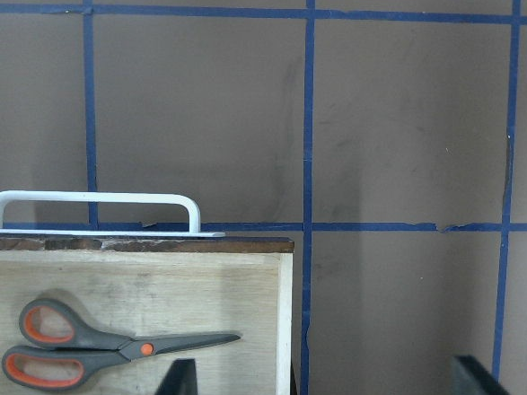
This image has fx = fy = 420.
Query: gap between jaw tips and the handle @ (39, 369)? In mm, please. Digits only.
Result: 317
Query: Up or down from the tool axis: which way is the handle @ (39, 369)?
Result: down
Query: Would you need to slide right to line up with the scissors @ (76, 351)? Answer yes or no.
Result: No.
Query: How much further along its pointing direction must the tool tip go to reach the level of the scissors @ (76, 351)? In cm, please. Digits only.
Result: 19.3
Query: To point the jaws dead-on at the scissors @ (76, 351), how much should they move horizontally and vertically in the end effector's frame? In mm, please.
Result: left 196, then down 80
